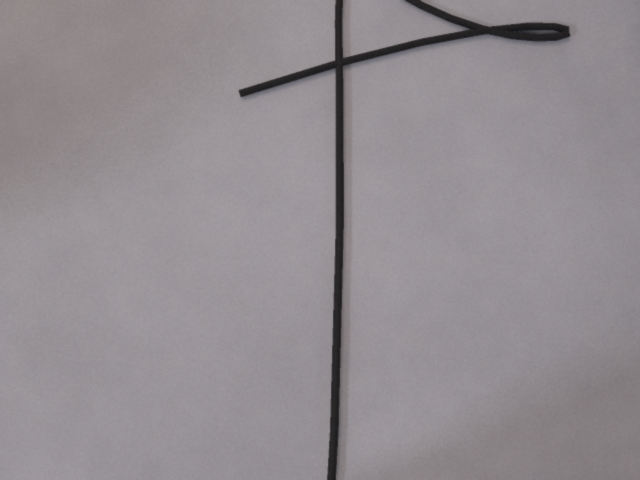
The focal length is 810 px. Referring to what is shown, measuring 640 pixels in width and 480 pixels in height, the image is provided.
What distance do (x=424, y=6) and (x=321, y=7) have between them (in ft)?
0.136

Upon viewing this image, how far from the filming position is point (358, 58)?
31.7 cm

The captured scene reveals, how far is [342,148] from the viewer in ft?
1.008

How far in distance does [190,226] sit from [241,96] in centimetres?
5.5

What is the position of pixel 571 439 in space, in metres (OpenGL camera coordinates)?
(0.089, -0.071, -0.285)

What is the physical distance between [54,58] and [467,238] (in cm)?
17.4

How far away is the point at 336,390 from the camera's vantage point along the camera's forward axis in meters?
0.283

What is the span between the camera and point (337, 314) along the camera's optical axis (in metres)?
0.290

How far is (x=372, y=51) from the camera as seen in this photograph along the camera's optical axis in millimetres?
318

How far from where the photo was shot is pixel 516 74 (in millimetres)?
321

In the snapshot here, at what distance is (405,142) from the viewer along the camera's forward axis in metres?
0.312

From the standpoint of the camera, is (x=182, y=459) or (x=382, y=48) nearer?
(x=182, y=459)

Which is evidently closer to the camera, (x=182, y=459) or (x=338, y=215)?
(x=182, y=459)

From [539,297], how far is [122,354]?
153 mm

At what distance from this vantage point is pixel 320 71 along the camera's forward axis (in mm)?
316

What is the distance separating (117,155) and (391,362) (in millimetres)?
129

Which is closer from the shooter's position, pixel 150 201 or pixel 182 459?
pixel 182 459

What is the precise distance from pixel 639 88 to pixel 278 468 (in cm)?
20.3

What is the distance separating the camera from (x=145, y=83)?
314 mm

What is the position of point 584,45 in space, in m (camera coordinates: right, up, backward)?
(0.107, 0.079, -0.326)

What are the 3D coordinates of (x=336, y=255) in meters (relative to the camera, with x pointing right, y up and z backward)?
(0.006, -0.006, -0.296)
